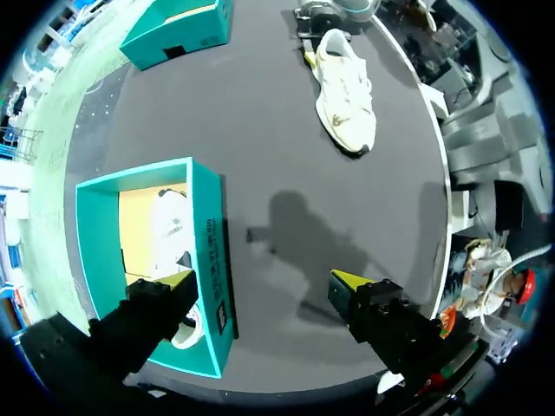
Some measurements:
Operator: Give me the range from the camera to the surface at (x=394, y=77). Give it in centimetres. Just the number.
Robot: 35.4
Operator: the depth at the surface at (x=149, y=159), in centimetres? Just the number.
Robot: 35.2
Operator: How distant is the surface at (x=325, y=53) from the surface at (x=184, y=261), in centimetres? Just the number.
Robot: 48.2
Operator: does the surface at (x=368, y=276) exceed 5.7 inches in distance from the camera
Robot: yes
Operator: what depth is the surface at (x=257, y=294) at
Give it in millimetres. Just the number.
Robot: 348
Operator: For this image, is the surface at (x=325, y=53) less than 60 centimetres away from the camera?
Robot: yes
